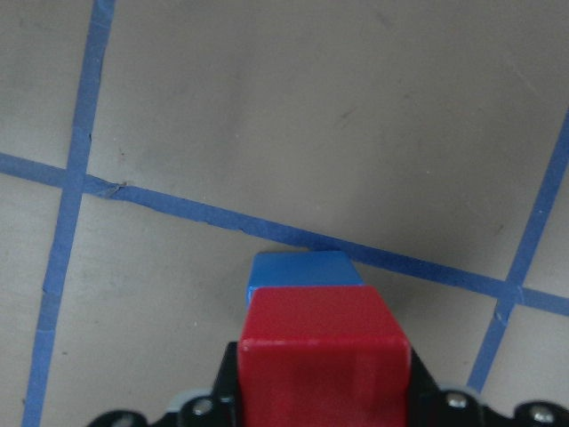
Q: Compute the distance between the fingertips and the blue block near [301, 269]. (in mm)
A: 43 mm
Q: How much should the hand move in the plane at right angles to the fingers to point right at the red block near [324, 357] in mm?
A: right: 0 mm, up: 18 mm
